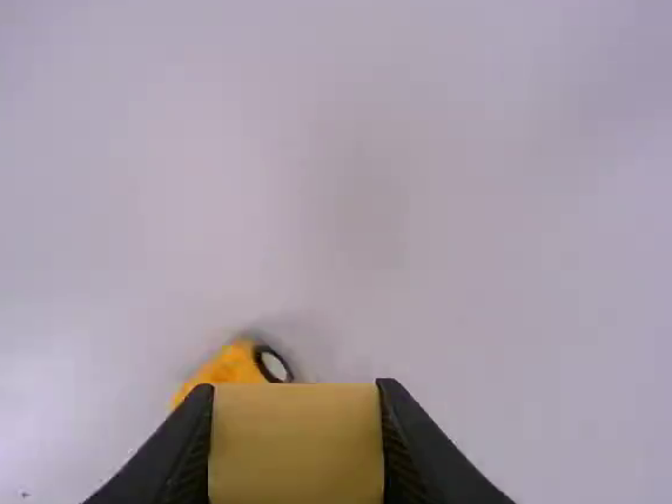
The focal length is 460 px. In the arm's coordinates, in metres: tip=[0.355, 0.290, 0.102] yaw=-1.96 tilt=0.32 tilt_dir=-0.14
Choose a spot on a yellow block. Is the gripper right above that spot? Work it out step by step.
Yellow block: pixel (296, 450)
Spot straight below the gripper: (302, 407)
Gap right in the image: about 0.001 m
Gap up in the image: about -0.002 m
Image right, in the arm's axes = (cos(yaw), sin(yaw)) = (cos(-1.96), sin(-1.96)) = (-0.379, -0.925)
Image up, in the arm's axes = (-sin(yaw), cos(yaw)) = (0.925, -0.379)
Move = gap right * image right + gap up * image up = 0.001 * (-0.379, -0.925) + (-0.002) * (0.925, -0.379) = (-0.002, 0.000) m
New position = tip + move = (0.355, 0.290) + (-0.002, 0.000) = (0.353, 0.290) m
Length of the move = sqrt((-0.002)^2 + 0.000^2) = 0.002 m
Lined up (within 0.02 m)? 0.002 < 0.02, so yes
